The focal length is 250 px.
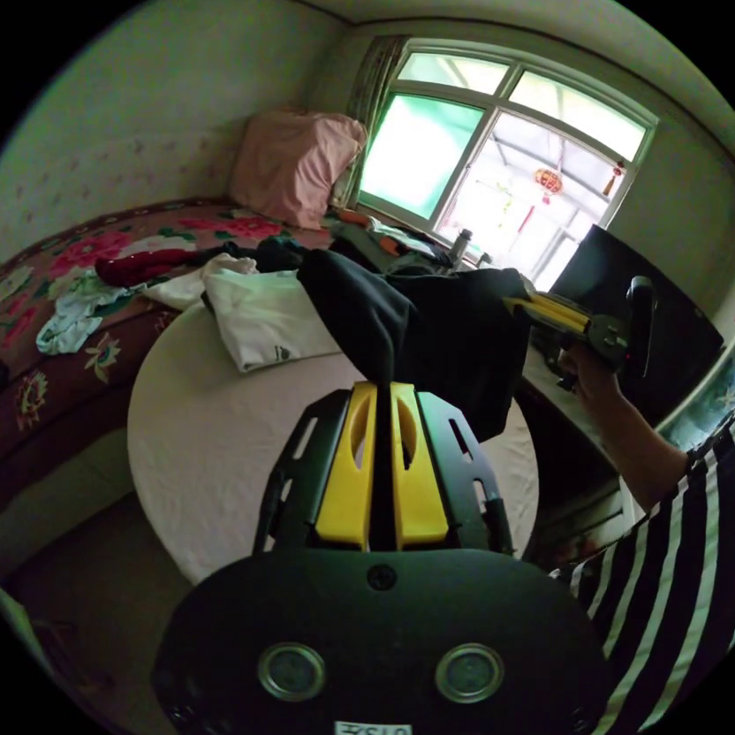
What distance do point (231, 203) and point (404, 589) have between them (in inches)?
109.07

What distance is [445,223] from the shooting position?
1855mm

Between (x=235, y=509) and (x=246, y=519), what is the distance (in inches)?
0.91

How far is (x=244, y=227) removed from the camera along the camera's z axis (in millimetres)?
1478

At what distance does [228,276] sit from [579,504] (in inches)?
66.22

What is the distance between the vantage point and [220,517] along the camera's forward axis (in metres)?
0.299

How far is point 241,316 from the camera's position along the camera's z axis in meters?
0.503

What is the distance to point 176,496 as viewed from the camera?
0.292m

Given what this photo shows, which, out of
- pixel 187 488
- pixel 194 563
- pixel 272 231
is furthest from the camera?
pixel 272 231

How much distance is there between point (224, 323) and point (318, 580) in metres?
0.542

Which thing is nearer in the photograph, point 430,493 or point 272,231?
point 430,493

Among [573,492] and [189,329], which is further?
[573,492]

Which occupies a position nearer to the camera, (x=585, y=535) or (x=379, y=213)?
(x=585, y=535)

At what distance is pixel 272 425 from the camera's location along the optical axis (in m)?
0.454

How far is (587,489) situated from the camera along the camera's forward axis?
0.806m

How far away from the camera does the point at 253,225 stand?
5.108 feet

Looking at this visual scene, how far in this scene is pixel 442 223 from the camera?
6.009 feet

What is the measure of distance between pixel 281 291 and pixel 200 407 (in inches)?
14.21

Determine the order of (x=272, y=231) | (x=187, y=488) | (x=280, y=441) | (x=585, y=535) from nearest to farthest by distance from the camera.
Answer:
(x=187, y=488) < (x=280, y=441) < (x=585, y=535) < (x=272, y=231)

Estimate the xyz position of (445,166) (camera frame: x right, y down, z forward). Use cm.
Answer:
(58.8, -162.9, 155.1)

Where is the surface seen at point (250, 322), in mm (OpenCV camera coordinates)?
(-257, -102, 508)

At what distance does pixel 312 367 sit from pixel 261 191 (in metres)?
1.983

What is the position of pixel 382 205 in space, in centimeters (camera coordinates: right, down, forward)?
(10.7, -144.7, 194.6)
